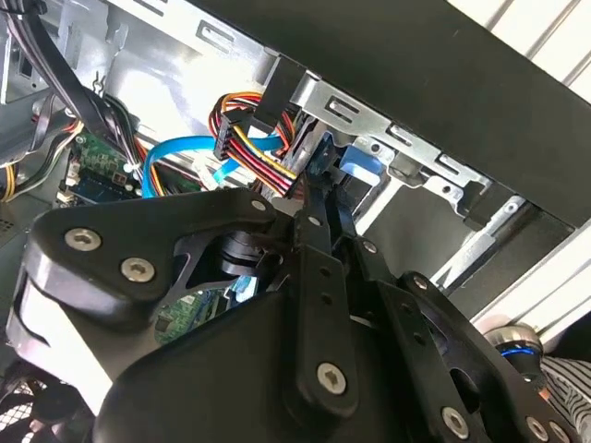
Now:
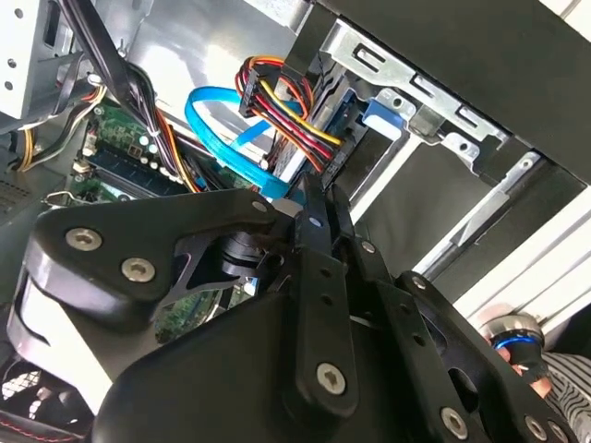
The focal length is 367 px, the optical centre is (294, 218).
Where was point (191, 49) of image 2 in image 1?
[172, 74]
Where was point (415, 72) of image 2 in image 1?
[390, 122]
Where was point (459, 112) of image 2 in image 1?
[439, 159]
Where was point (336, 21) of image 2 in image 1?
[305, 73]
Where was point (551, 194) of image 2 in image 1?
[538, 238]
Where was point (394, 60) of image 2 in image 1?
[368, 110]
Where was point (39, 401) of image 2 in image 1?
[32, 433]
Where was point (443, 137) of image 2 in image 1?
[426, 178]
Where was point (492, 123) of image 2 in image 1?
[474, 170]
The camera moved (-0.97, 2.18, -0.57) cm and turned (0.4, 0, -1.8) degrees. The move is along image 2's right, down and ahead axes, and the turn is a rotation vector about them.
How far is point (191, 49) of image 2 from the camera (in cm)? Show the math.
Match in image 1: (172, 74)
Lens distortion: small
Without the rotation = (172, 74) rotated by (-0.4, 0, 1.8) degrees = (177, 73)
Parallax in y = 73 - 49 = 24 px
Pixels from centre = 73 - 218 = -145 px
Depth = (focal length * move down - pixels from centre * move ahead) / parallax = (367 * 2.18 - (-145) * (-0.57)) / 24 = (800.06 - 82.65) / 24 = 717.41 / 24 = 29.9 cm
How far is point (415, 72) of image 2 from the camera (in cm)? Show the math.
Match in image 1: (390, 122)
Lens distortion: small
Without the rotation = (390, 122) rotated by (-0.4, 0, 1.8) degrees = (393, 128)
Parallax in y = 128 - 72 = 56 px
Pixels from centre = 128 - 218 = -90 px
Depth = (focal length * move down - pixels from centre * move ahead) / parallax = (367 * 2.18 - (-90) * (-0.57)) / 56 = (800.06 - 51.3) / 56 = 748.76 / 56 = 13.4 cm
